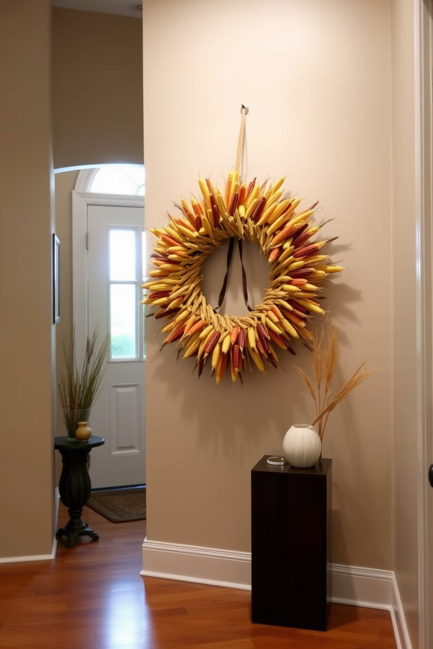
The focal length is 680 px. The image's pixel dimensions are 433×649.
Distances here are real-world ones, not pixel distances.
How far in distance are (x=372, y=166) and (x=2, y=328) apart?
209 cm

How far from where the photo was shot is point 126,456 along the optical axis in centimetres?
537

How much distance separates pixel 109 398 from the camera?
17.6ft

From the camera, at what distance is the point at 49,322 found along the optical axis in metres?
3.68

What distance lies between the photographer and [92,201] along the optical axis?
17.3 feet

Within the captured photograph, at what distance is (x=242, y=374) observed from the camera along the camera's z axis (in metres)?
3.25

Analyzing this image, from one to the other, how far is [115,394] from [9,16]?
9.27 ft

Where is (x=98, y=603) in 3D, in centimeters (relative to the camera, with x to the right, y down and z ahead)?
(-54, 126, 308)

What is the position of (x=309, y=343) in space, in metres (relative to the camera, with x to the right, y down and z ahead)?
(0.43, 0.09, 3.13)

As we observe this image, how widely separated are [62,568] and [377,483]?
1.70m

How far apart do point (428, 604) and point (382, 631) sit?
3.01ft

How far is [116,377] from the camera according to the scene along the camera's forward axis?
212 inches

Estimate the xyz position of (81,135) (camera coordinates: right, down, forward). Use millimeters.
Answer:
(-844, -1182, 4234)

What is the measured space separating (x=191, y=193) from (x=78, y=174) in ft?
7.14

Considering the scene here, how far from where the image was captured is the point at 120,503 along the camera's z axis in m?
4.82

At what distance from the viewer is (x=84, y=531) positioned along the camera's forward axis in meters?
3.96

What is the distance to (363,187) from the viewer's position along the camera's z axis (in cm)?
303

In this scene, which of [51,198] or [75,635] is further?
[51,198]

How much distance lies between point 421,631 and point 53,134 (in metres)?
3.28

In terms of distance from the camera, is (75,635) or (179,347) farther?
(179,347)

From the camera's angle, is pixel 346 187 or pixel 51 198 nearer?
pixel 346 187
